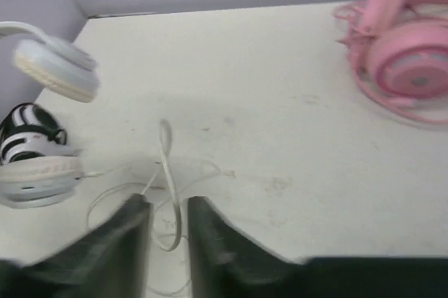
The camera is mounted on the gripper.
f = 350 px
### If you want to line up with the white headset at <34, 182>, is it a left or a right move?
left

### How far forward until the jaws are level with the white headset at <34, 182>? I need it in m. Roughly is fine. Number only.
0.13

